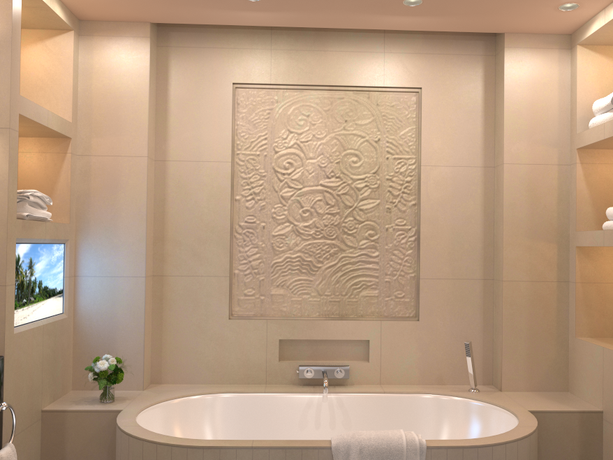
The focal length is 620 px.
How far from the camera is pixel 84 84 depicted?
131 inches

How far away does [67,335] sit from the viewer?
3.22 m

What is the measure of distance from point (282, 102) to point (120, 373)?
1.69 metres

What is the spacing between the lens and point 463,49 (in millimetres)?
3514

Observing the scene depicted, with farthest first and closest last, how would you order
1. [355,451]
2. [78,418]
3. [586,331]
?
1. [586,331]
2. [78,418]
3. [355,451]

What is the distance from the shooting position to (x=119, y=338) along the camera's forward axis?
10.8ft

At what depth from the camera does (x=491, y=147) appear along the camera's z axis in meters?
3.50

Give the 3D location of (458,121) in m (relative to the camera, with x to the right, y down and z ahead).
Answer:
(0.86, -0.62, 3.50)

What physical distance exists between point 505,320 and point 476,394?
429mm

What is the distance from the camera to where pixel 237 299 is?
3490 mm

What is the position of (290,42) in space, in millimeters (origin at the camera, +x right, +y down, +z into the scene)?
(-92, -1059, 3502)

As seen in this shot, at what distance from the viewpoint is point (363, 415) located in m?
3.26

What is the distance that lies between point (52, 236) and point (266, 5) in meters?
1.53

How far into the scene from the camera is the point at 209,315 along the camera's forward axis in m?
3.46

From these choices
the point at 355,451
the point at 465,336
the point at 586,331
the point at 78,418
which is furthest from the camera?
the point at 465,336

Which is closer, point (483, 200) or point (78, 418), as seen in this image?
point (78, 418)

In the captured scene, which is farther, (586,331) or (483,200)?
(483,200)

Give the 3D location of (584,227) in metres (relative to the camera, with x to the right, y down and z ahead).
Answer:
(1.49, -0.01, 3.27)

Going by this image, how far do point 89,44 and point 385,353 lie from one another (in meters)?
2.32

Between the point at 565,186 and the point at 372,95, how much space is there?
3.88 feet

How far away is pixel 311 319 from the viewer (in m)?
3.48

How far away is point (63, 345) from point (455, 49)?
2652 mm

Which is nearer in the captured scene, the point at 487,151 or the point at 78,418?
the point at 78,418
